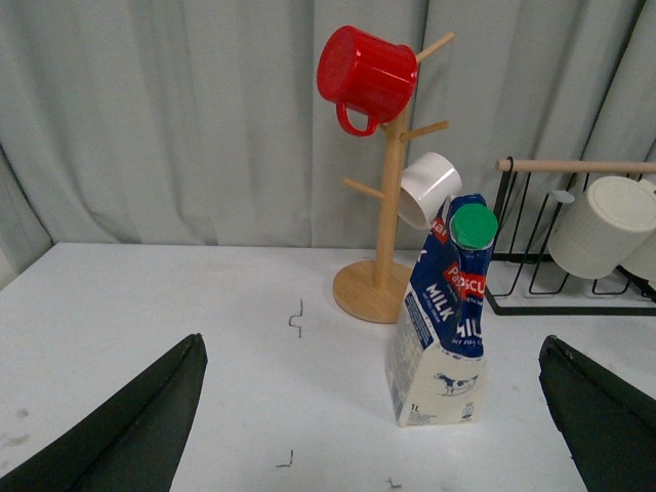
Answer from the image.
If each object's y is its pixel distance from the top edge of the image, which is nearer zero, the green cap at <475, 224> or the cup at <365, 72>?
the cup

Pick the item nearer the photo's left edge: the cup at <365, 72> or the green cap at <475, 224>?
the cup

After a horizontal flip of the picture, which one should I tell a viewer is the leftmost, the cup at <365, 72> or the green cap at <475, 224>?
the green cap

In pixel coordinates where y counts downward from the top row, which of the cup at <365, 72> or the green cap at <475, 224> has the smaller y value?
the cup

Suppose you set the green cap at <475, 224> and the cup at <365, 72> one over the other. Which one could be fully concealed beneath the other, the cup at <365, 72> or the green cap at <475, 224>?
the green cap

